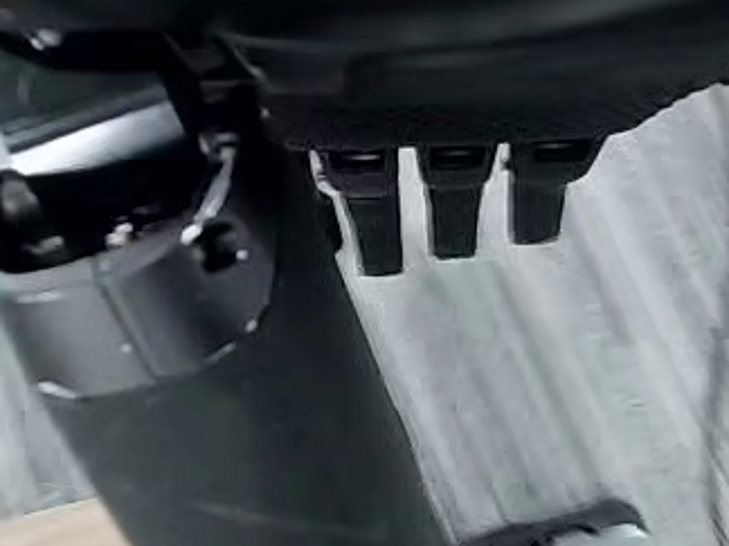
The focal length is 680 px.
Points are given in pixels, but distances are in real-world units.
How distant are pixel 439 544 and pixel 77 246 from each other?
0.068 m

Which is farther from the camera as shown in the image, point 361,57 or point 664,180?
point 664,180

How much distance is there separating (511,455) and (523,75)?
56.6 cm

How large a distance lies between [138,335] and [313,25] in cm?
3.5

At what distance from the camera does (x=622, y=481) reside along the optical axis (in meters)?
0.560

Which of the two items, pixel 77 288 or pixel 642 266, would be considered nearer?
pixel 77 288

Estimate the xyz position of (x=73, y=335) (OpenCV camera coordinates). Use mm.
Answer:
(-29, 6, 68)

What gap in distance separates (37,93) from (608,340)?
22.52 inches

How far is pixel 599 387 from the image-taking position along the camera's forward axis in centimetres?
57.4

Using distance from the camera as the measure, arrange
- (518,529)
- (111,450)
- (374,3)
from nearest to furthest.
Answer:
(374,3)
(111,450)
(518,529)

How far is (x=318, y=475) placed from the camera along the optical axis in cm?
8.1

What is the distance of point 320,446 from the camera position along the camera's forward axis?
0.261 feet

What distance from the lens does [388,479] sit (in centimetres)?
8.8

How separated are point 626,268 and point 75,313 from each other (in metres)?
0.575

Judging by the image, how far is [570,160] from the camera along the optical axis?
0.110 metres

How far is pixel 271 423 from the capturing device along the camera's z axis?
0.076 m

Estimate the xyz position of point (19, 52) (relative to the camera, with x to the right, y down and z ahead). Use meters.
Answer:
(-0.031, -0.020, 0.064)

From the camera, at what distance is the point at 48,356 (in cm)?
6.9

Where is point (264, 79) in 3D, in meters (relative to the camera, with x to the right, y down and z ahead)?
(-0.009, -0.017, 0.060)

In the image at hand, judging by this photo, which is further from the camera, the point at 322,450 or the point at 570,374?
the point at 570,374

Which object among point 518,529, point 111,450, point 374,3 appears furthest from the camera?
point 518,529

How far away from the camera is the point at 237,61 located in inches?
2.37

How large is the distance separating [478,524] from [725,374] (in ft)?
0.809
